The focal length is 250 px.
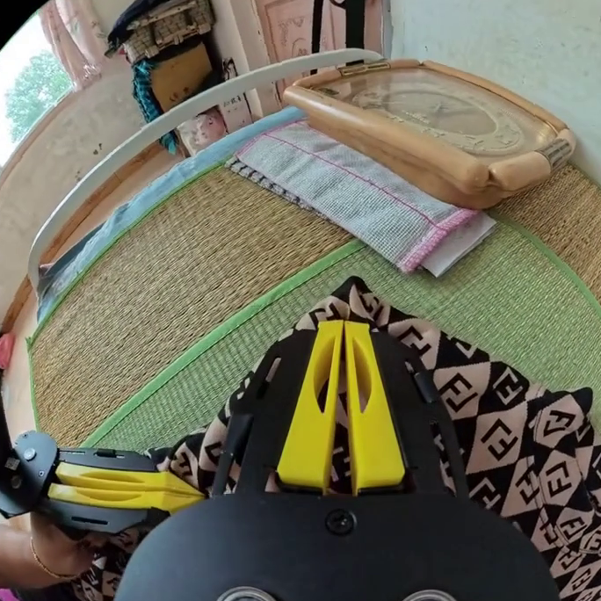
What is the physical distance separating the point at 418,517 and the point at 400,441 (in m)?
0.025

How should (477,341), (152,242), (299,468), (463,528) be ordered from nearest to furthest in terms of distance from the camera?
(463,528)
(299,468)
(477,341)
(152,242)

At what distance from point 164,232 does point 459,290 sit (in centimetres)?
36.9

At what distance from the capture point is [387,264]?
21.0 cm

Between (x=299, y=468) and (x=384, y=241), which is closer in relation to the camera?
(x=299, y=468)

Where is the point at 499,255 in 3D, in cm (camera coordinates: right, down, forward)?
(19.0, -5.1, 18.9)

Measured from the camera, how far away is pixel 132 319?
27.4 centimetres

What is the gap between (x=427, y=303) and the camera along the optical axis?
0.608 feet

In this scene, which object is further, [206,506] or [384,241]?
[384,241]

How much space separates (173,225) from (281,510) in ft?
1.201

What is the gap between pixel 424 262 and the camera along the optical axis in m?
0.195

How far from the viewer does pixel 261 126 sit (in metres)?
0.408

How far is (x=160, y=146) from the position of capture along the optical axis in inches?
62.43

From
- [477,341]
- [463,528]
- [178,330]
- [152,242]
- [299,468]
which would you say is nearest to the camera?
[463,528]

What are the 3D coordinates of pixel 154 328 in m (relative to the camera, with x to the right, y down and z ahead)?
(-0.165, 0.026, 0.254)

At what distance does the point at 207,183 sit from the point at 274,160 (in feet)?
0.376

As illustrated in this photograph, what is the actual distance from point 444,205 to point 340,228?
0.343 feet

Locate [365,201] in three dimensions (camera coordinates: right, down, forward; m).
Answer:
(0.062, -0.099, 0.231)

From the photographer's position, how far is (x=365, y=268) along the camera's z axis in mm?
214

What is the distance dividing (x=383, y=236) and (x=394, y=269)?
3.1cm

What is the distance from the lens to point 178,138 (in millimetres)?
1347

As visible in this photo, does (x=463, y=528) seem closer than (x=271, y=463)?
Yes

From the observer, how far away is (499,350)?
0.499 feet
